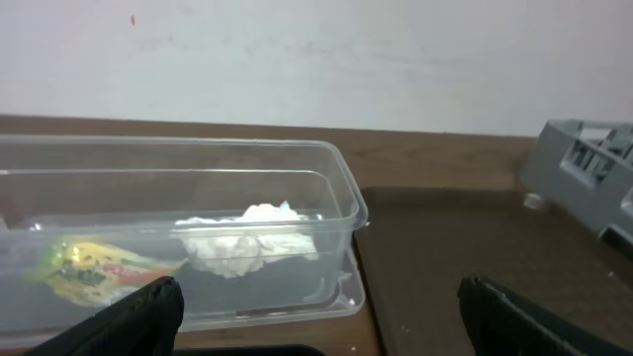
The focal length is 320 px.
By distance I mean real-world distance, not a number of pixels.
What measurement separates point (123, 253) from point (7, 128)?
491mm

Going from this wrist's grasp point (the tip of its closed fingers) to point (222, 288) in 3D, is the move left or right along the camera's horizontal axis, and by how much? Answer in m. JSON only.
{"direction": "left", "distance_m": 0.073}

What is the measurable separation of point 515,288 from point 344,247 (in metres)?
0.201

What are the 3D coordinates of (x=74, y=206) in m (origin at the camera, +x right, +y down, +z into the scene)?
(-0.244, 0.028, 0.317)

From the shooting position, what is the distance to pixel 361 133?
0.626 metres

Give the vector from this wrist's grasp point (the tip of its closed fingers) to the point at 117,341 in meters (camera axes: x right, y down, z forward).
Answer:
(-0.043, 0.002, -0.027)

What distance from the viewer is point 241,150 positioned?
12.52 inches

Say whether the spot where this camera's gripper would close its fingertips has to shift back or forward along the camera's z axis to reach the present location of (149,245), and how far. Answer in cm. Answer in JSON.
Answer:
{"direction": "forward", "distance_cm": 11.6}

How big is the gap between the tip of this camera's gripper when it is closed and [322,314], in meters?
0.196

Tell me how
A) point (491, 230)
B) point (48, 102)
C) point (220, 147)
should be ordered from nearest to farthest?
1. point (220, 147)
2. point (491, 230)
3. point (48, 102)

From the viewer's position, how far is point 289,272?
247mm

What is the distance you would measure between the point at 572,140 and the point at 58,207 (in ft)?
2.020

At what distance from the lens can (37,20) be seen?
48.4 centimetres

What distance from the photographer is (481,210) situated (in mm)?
434

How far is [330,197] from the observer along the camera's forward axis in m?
0.318

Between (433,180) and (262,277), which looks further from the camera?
(433,180)

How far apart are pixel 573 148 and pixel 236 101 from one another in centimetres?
52.5

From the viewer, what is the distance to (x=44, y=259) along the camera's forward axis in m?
0.200

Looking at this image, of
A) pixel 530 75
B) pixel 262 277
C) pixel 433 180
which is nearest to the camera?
pixel 262 277

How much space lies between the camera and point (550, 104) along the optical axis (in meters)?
0.661

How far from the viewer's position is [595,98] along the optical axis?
26.30 inches

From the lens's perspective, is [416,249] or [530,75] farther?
[530,75]

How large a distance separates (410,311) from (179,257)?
199mm

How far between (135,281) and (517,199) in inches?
18.65

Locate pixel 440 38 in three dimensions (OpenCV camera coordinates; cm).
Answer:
(21.6, -24.9, 56.8)

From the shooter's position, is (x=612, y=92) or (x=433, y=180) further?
(x=612, y=92)

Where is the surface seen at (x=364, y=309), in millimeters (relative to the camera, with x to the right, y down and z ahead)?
(40, 116, 283)
